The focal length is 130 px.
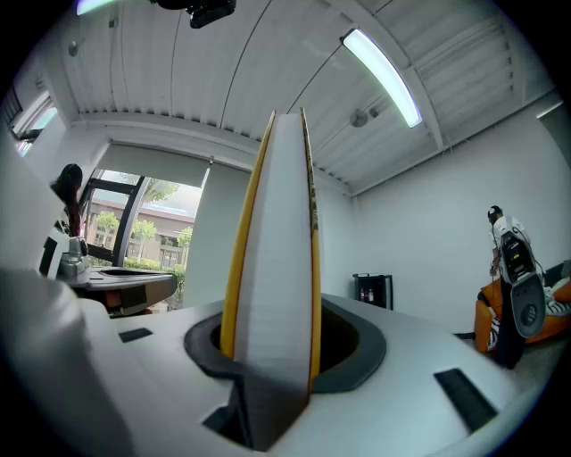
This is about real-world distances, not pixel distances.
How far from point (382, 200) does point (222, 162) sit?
2.997 metres

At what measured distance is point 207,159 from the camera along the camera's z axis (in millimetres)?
1663

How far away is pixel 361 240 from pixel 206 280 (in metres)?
2.835

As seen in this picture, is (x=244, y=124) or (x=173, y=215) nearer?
(x=173, y=215)

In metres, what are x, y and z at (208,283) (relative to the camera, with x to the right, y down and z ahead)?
(-0.868, 0.639, 1.322)

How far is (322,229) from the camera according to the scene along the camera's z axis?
2161 millimetres

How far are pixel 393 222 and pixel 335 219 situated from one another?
1130 millimetres

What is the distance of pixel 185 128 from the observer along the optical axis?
4.258ft

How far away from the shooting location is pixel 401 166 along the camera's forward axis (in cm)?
196.0

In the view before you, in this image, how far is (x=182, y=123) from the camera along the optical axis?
4.215ft

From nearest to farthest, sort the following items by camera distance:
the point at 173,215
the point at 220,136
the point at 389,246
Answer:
the point at 173,215 < the point at 220,136 < the point at 389,246

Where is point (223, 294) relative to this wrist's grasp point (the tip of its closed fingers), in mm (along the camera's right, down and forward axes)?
(-710, 736, 1264)

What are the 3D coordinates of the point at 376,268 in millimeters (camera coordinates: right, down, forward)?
(1728, 799, 2225)

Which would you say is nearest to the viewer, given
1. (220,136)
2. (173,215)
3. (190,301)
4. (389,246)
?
(190,301)

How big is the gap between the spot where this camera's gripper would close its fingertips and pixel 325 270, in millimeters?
2015

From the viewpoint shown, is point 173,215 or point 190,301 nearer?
point 190,301

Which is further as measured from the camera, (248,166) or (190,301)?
(248,166)

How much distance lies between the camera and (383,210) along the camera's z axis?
7.737ft

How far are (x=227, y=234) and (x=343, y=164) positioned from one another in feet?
7.683

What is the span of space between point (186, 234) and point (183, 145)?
1.206 metres

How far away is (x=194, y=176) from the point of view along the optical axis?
1.542 metres

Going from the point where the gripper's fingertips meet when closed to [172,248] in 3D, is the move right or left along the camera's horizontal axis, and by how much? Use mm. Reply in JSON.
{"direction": "left", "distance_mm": 1290}

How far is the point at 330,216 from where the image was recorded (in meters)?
2.364

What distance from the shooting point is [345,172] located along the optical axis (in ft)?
8.316

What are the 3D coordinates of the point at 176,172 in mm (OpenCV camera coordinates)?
(-1446, -706, 1420)

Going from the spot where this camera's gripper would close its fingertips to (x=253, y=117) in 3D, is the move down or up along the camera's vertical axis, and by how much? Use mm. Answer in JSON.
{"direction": "up", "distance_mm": 1492}

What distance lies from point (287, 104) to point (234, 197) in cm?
138.7
